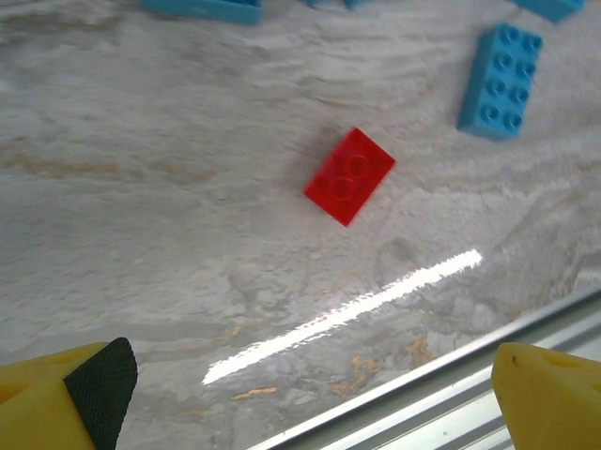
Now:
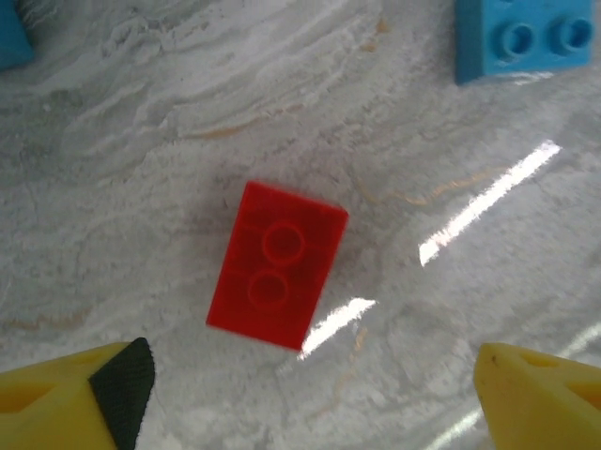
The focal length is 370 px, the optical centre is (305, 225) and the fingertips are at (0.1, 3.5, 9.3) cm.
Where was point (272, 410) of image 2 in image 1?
[298, 280]
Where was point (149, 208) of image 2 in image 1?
[278, 127]
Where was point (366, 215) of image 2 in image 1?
[393, 178]
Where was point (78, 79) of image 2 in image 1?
[271, 45]
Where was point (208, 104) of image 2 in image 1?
[333, 86]
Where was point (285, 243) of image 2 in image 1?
[358, 167]
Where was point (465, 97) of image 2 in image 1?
[458, 136]
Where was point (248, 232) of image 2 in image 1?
[342, 153]
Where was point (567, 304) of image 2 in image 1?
[480, 269]
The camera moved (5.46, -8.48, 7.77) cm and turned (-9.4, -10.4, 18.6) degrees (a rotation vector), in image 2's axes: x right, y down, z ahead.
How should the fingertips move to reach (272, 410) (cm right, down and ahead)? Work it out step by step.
Same point in image 1: (298, 280)
Lens distortion: small
With the camera's turn undone = (298, 280) rotated by (9.4, 10.4, -18.6) degrees = (373, 209)
Shift in y = 209 − 410 = -201 px
Pixels from centre = 209 − 225 = -16 px
Depth = (focal length × move down − pixels from centre × move ahead) / shift = (370 × (-8.48) − (-16) × 7.77) / (-201) = (-3137.6 − (-124.32)) / (-201) = -3013.28 / (-201) = 15.0 cm
Right of the camera = (x − centre x) × depth / focal length = (272 − 305) × 15.0 / 370 = -1.3 cm
Down from the camera = (y − centre y) × depth / focal length = (410 − 225) × 15.0 / 370 = 7.5 cm
From the fingertips = (right, down, depth) − fingertips = (-1.3, 7.5, 15.0) − (0.1, 3.5, 9.3) = (-1.4, 4.0, 5.7) cm
Between the fingers? no
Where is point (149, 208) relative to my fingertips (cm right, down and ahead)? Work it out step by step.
Same point in image 1: (278, 127)
Lens distortion: small
With the camera's turn undone = (278, 127) rotated by (9.4, 10.4, -18.6) degrees = (303, 64)
Shift in x = 303 − 149 = 154 px
Pixels from centre = 303 − 305 = -2 px
Depth = (focal length × move right − pixels from centre × move ahead) / shift = (370 × 5.46 − (-2) × 7.77) / 154 = (2020.2 − (-15.54)) / 154 = 2035.74 / 154 = 13.2 cm
Right of the camera = (x − centre x) × depth / focal length = (149 − 305) × 13.2 / 370 = -5.6 cm
Down from the camera = (y − centre y) × depth / focal length = (208 − 225) × 13.2 / 370 = -0.6 cm
From the fingertips = (right, down, depth) − fingertips = (-5.6, -0.6, 13.2) − (0.1, 3.5, 9.3) = (-5.7, -4.1, 3.9) cm
Between the fingers? no
